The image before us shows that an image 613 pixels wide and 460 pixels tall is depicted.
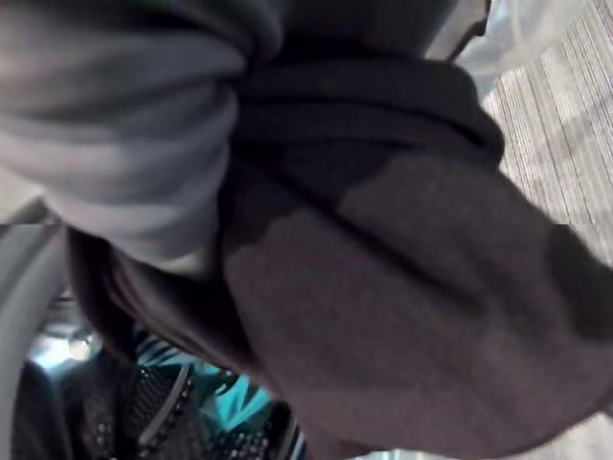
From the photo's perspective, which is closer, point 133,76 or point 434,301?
point 133,76

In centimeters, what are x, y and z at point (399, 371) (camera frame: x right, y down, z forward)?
(2.5, 3.1, 7.4)

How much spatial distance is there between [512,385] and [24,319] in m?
0.16

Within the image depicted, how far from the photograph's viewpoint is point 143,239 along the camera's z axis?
0.210 feet

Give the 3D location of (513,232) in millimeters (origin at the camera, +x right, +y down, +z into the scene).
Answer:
(50, -3, 70)

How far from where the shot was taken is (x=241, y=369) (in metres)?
0.08

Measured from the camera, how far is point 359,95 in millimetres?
75

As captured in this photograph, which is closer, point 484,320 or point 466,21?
point 484,320

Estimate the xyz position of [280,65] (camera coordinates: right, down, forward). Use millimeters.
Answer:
(-5, -43, 71)

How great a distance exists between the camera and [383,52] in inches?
2.86

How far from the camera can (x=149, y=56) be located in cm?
4.2

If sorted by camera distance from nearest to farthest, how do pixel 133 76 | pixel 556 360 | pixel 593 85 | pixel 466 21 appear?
pixel 133 76 → pixel 556 360 → pixel 466 21 → pixel 593 85

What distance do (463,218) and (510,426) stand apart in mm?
51

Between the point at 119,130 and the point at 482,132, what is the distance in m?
0.08

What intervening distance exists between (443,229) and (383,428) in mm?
53

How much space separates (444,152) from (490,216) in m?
0.02

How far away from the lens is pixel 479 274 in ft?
0.24

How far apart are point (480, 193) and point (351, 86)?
1.58 inches

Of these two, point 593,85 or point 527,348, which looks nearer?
point 527,348

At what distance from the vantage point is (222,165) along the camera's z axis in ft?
0.21

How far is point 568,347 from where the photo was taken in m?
0.07

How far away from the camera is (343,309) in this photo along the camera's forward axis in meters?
0.07

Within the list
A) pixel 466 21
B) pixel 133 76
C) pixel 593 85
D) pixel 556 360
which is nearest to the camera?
pixel 133 76
